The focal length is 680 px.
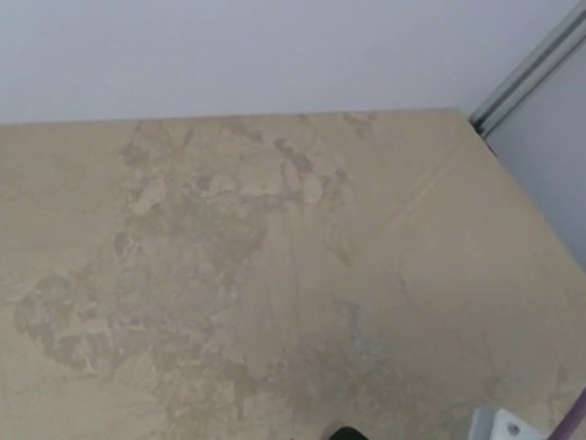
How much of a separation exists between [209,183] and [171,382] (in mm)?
205

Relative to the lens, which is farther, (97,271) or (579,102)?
(579,102)

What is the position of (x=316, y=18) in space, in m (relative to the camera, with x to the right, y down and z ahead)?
(0.018, -0.176, 0.623)

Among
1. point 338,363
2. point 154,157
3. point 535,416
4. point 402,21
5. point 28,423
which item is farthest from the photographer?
point 402,21

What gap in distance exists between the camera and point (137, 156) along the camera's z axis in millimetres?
575

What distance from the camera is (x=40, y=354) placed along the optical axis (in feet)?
1.36

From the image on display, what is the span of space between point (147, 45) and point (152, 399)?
0.28 m

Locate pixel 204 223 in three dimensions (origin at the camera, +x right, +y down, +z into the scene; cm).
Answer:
(-7.5, 0.3, 56.6)

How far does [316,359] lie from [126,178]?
21.4 centimetres

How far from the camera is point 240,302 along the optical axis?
53.1cm

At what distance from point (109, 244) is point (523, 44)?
23.65 inches

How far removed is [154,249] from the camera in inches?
20.49

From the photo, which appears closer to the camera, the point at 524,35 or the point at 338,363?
the point at 338,363

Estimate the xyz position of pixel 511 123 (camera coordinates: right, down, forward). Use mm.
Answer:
(284, -125, 958)

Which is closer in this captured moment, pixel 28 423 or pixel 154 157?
pixel 28 423

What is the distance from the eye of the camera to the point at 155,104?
23.77 inches

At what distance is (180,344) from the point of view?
476 millimetres

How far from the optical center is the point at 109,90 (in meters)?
0.56

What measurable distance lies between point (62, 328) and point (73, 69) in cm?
20.5

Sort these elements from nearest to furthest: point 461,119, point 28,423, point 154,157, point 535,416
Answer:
point 28,423
point 154,157
point 535,416
point 461,119

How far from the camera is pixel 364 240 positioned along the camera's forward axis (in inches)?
26.01

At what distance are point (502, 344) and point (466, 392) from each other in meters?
0.09

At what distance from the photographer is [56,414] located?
39.5 cm
